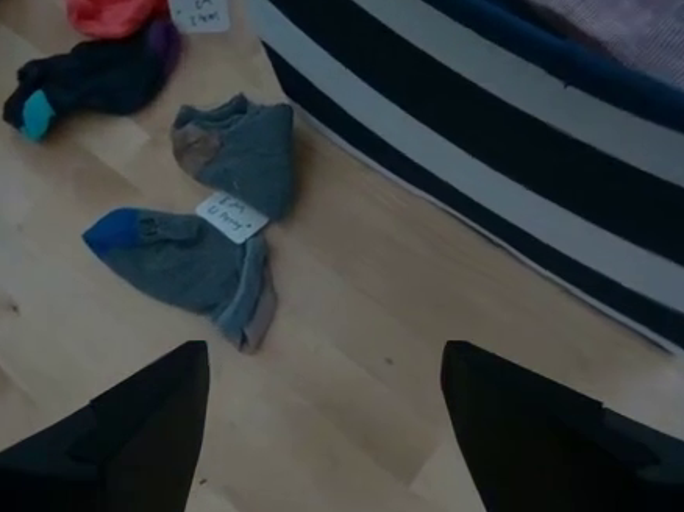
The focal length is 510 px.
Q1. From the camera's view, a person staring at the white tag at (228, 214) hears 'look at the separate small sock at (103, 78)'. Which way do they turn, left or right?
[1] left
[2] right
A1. [1] left

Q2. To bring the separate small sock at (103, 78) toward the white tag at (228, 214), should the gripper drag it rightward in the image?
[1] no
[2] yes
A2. [2] yes

